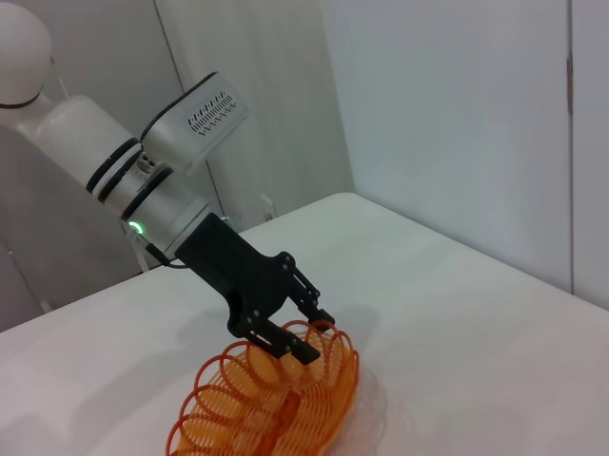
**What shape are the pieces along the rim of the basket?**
They are rounded loops, like a row of arches.

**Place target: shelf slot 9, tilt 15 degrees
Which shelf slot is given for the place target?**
The place target is shelf slot 9.

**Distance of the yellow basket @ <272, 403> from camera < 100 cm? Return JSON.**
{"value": true}

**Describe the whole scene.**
A white and black robot arm reaches down over a white table, with its gripper at the rim of an orange basket. Plain grey and white panels stand behind the table.

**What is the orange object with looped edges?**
It is a woven-looking basket with a looped rim.

